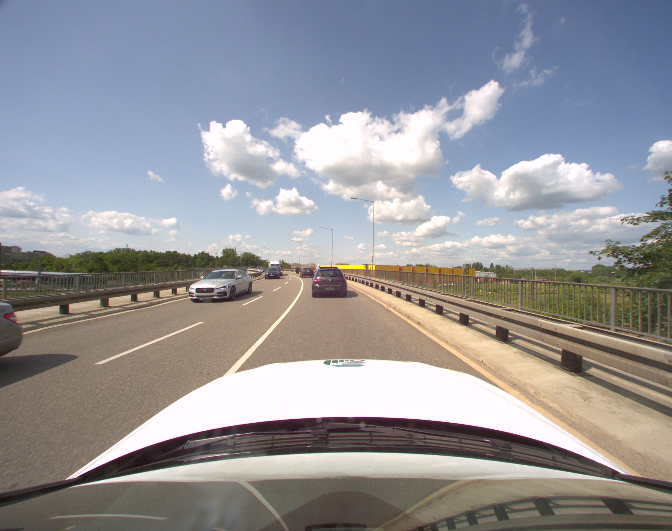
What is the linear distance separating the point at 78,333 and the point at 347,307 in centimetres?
722

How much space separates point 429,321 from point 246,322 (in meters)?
4.86

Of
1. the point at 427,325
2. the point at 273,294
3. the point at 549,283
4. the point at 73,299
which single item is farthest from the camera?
the point at 273,294

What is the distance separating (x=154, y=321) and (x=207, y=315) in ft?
4.41

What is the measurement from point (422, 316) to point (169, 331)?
6.48m

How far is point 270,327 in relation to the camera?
6.29m

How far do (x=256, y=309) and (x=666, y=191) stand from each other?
1454 centimetres

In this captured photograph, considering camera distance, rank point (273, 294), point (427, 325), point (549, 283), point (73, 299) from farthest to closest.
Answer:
point (273, 294) > point (73, 299) > point (549, 283) > point (427, 325)

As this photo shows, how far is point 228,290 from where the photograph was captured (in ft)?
37.5

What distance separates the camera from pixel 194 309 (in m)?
9.27

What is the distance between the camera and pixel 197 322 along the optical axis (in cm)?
690

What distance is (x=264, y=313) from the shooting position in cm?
806

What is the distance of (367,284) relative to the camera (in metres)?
18.0

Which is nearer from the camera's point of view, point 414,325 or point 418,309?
point 414,325

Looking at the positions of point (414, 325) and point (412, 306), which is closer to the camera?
point (414, 325)

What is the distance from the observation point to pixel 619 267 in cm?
895

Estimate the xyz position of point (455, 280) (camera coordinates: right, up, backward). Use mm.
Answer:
(5292, -770, -11546)

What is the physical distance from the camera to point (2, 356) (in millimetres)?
3784

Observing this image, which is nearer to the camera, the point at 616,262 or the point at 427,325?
the point at 427,325

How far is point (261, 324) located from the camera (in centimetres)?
659

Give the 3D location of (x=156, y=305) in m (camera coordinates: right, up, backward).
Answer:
(-7.51, -1.66, -10.23)

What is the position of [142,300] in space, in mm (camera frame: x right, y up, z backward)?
(-8550, -1541, -10863)

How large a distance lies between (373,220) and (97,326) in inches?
948
